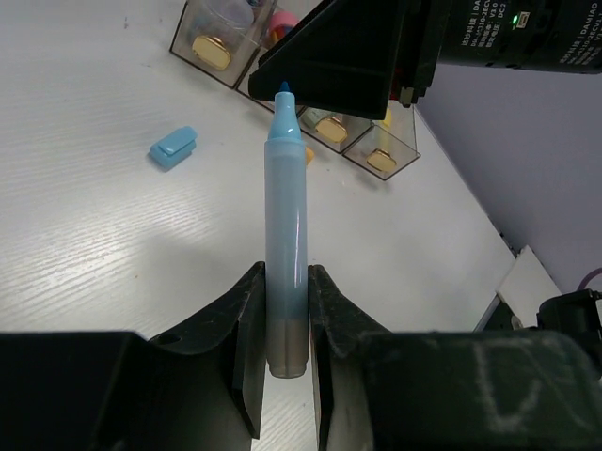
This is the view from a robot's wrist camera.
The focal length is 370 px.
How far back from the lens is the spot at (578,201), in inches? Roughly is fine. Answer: 24 inches
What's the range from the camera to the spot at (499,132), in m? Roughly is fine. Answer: 0.65 metres
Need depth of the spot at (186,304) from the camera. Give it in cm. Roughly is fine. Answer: 29 centimetres
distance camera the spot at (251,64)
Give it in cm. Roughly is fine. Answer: 40 centimetres
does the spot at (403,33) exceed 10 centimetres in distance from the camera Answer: yep
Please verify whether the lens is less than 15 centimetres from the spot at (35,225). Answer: nope
